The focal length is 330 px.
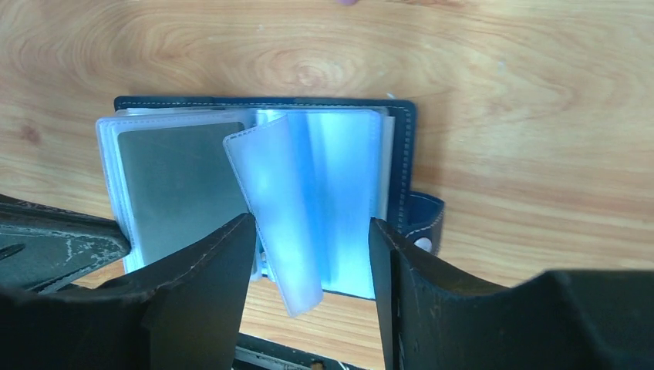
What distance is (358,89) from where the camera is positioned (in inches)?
6.06

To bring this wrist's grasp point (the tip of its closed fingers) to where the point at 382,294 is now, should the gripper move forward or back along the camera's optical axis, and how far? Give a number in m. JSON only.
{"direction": "back", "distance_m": 0.046}

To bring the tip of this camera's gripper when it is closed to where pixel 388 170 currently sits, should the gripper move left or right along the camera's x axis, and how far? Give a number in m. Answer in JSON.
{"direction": "right", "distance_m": 0.035}

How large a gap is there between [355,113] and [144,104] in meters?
0.124

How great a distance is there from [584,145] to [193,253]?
0.511 feet

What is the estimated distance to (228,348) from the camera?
104 mm

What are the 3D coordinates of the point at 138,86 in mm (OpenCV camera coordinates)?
(-105, -55, 186)

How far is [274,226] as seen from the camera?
0.486ft

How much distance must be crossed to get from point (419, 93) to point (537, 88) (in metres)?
0.047

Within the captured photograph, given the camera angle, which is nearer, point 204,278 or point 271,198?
point 204,278

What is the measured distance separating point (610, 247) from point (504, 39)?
0.101 m

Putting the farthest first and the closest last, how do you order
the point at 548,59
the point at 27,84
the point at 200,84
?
the point at 27,84 → the point at 200,84 → the point at 548,59

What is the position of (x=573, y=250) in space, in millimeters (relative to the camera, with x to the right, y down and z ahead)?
(113, 30, 148)

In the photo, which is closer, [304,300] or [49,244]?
[49,244]

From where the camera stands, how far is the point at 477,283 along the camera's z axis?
0.072m

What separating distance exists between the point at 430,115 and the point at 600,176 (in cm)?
7.4

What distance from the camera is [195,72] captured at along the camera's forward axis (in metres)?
0.174

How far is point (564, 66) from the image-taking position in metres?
0.130

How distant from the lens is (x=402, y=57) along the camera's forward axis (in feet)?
0.475

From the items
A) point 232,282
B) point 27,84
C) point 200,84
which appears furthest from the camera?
point 27,84

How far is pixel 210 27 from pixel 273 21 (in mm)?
34

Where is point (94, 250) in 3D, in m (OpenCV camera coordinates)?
(-0.097, 0.029, 0.139)

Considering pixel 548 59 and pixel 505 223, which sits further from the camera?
pixel 505 223

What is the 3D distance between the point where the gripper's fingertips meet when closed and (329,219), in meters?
0.013

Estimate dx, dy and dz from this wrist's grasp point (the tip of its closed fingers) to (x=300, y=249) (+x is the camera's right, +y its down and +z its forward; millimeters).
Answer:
(-5, 13, 8)

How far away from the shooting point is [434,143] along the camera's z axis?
0.151 m

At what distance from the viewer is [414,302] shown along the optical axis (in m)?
0.068
